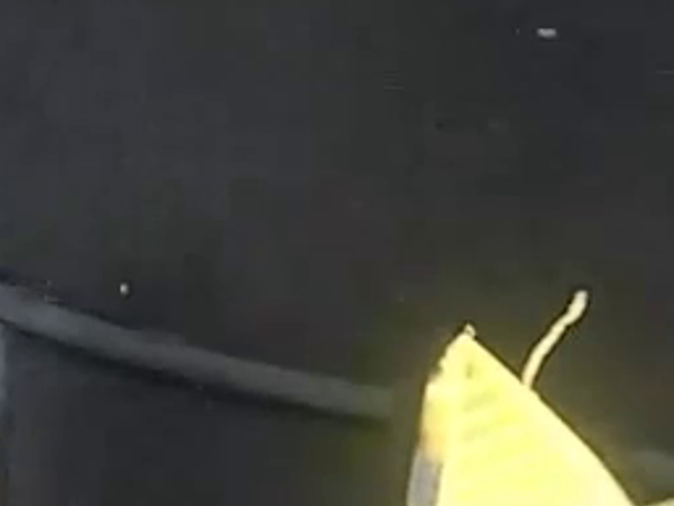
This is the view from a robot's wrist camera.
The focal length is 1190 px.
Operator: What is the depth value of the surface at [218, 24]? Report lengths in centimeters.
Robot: The depth is 17.5 centimeters.
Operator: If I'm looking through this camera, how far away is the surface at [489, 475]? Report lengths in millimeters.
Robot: Estimated at 107 millimeters.
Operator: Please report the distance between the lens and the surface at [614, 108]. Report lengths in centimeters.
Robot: Around 19.3 centimeters.
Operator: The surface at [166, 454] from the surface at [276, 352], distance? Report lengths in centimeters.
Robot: 2.1 centimeters
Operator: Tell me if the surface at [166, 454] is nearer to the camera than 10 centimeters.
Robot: No
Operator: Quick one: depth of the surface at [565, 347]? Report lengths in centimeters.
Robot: Somewhere near 18.3 centimeters.
